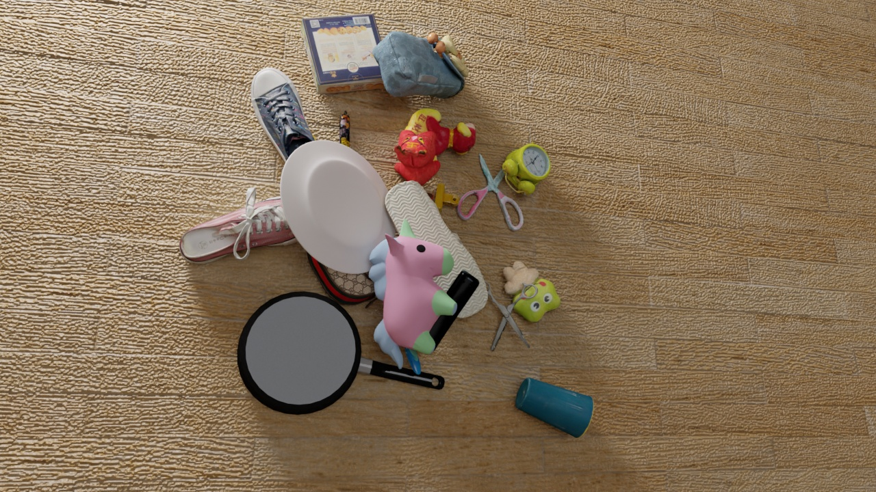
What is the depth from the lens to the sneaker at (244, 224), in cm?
104.7
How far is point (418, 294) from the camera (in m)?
0.991
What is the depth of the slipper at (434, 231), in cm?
114.1
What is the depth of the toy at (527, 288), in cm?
117.7
